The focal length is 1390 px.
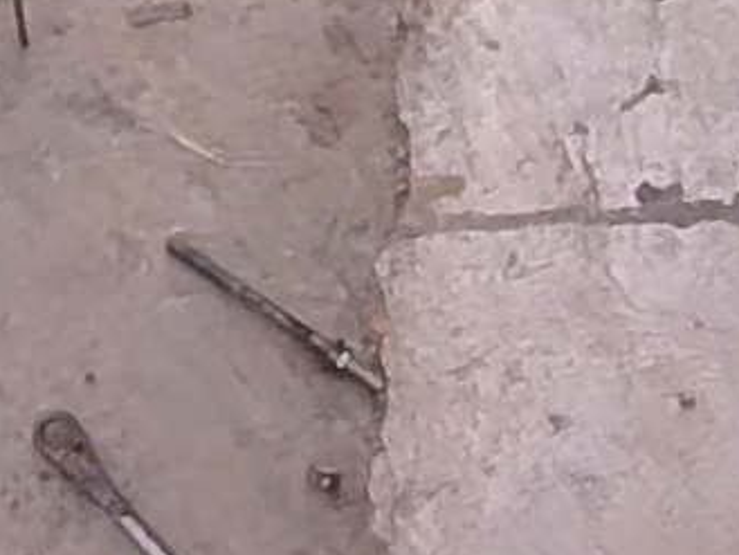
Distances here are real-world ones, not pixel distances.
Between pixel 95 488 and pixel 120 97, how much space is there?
237mm

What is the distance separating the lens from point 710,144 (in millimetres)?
775

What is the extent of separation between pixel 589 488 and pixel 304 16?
13.25 inches

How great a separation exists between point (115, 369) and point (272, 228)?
121mm

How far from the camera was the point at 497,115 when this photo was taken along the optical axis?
813 mm

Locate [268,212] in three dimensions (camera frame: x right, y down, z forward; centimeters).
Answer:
(-5.9, -3.8, 80.8)

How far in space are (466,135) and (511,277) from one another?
9.3 centimetres

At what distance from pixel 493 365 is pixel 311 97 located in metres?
0.199

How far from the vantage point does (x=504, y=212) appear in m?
0.790

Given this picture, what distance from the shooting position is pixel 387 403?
773mm

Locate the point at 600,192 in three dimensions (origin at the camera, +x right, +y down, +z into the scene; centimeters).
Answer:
(13.0, -4.8, 77.9)

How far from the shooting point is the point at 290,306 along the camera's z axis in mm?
794

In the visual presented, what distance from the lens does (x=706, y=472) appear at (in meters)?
0.712

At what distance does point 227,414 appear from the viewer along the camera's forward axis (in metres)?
0.773

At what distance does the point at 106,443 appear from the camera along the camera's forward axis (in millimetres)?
762

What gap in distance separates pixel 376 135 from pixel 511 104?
0.267ft

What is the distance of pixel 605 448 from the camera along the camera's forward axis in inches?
28.67

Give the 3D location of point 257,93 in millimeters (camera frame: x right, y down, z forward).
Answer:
(-67, -110, 834)
